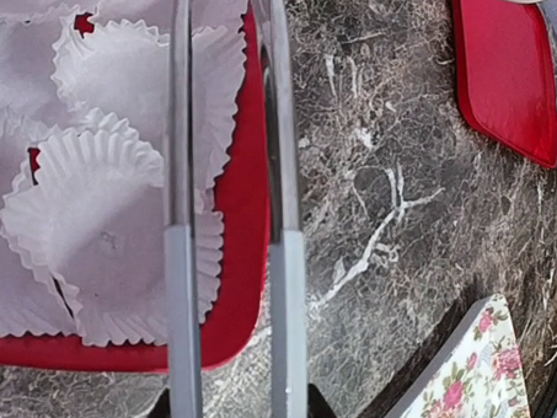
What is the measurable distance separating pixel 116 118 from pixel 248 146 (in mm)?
48

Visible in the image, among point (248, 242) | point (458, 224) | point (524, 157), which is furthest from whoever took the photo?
point (524, 157)

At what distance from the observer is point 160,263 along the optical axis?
16.8 centimetres

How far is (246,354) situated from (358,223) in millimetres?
91

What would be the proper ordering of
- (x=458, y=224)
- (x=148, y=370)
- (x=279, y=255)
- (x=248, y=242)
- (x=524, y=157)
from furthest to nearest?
(x=524, y=157) → (x=458, y=224) → (x=248, y=242) → (x=148, y=370) → (x=279, y=255)

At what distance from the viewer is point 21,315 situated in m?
0.120

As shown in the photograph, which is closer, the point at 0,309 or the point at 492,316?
the point at 0,309

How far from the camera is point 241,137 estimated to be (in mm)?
152

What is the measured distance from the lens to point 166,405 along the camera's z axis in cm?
8.2

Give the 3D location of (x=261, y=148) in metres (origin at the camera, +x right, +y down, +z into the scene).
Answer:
(-0.006, -0.020, 0.140)

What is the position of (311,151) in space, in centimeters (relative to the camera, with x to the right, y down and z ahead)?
(1.7, -2.9, 21.2)

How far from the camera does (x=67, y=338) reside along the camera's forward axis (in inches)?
4.87

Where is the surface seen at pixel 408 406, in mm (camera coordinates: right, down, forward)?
(81, 120, 231)

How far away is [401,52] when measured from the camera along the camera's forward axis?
0.253 meters

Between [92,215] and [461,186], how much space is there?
0.793 feet

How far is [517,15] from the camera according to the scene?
0.355 metres

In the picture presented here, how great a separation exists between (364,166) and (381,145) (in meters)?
0.019

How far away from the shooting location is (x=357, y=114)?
22.9 centimetres

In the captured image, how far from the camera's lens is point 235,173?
6.06 inches

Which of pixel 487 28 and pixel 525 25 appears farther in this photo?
pixel 525 25

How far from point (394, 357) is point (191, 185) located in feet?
0.718

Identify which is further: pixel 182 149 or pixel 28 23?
pixel 28 23

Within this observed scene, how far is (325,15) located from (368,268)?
14.4cm
